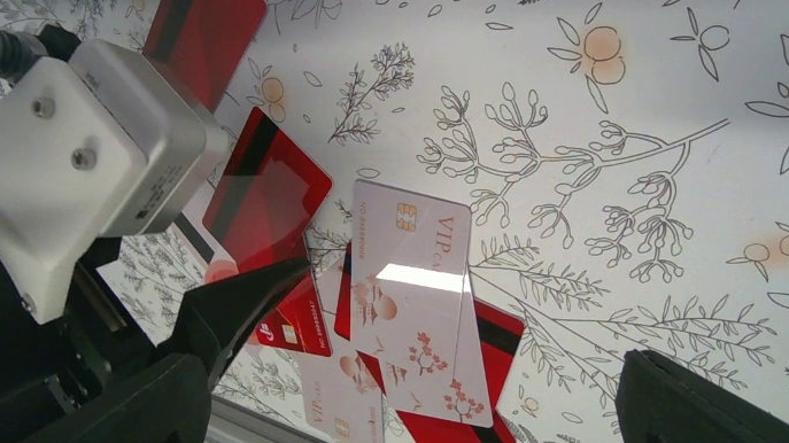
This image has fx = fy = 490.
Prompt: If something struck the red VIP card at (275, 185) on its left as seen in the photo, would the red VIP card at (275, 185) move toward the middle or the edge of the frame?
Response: the middle

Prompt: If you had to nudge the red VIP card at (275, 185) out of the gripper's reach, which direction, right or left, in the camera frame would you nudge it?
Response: left

